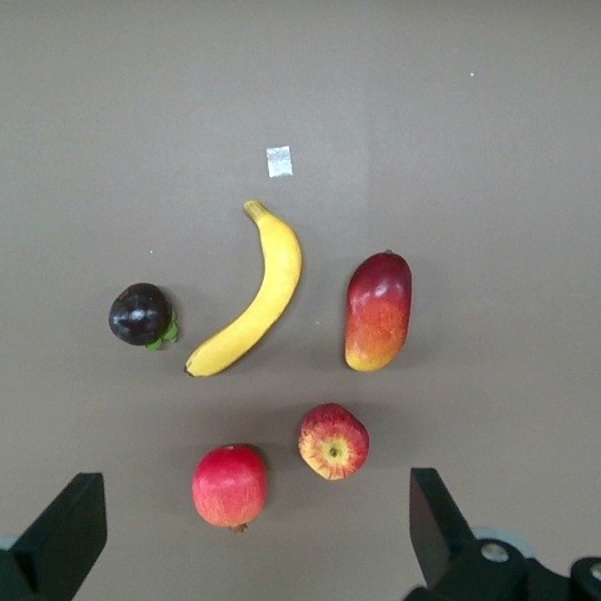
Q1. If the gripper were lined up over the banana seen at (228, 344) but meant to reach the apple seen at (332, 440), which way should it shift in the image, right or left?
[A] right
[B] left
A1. [A] right

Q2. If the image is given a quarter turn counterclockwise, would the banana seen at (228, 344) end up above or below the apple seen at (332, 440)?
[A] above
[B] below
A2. [B] below

